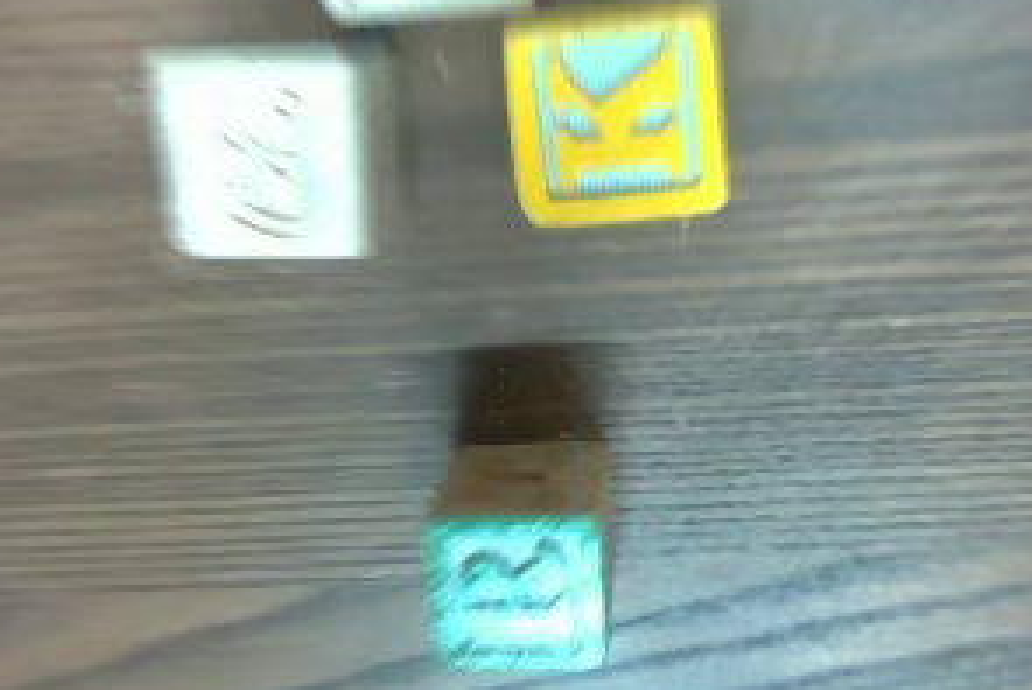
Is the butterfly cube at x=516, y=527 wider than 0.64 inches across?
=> Yes
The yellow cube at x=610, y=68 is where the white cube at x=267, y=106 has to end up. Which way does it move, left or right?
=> right
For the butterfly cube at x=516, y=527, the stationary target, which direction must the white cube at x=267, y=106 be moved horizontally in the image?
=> right
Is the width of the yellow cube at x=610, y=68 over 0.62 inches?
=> Yes
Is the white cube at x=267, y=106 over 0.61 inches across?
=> Yes
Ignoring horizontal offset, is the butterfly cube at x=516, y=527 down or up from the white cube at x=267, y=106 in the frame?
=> down
